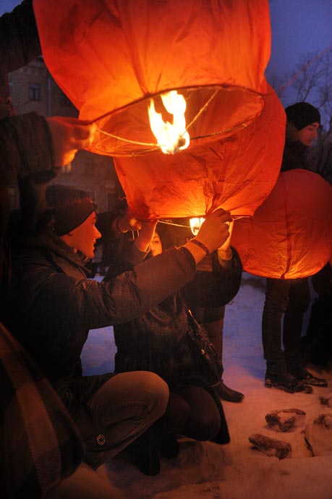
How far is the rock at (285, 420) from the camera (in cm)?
281.1
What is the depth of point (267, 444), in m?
2.455
